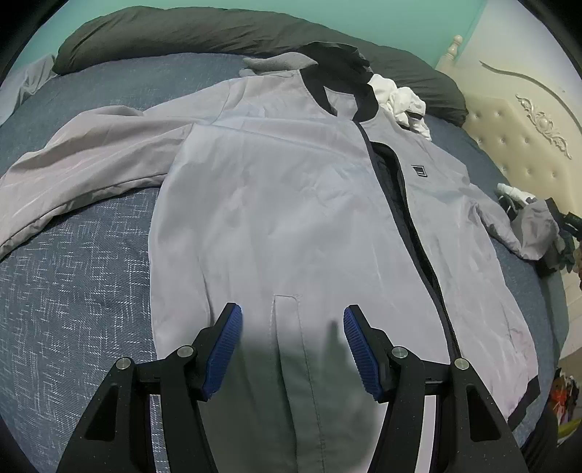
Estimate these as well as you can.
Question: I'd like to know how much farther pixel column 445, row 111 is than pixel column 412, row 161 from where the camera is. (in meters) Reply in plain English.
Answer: Pixel column 445, row 111 sits 0.327 m further back.

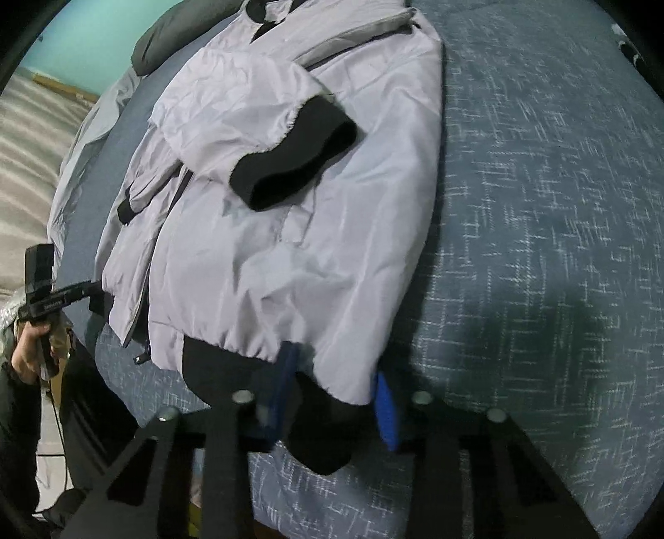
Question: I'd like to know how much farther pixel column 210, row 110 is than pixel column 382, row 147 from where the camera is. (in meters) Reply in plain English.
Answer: Pixel column 210, row 110 sits 0.081 m further back.

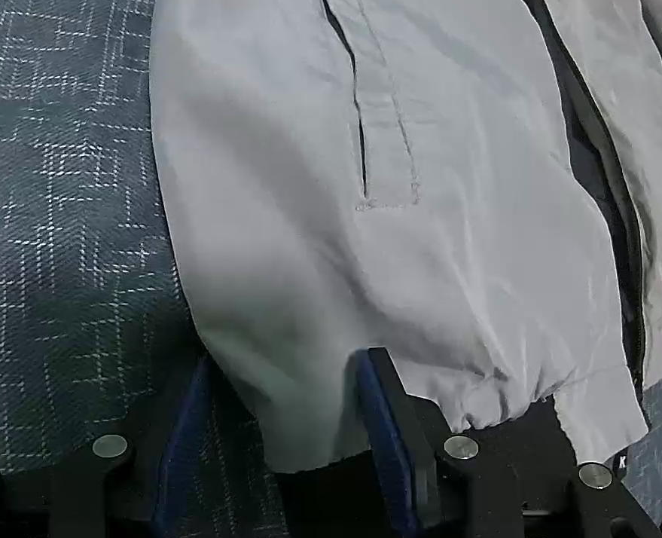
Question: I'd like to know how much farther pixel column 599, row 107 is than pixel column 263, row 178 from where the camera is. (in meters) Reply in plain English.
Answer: Pixel column 599, row 107 sits 0.103 m further back.

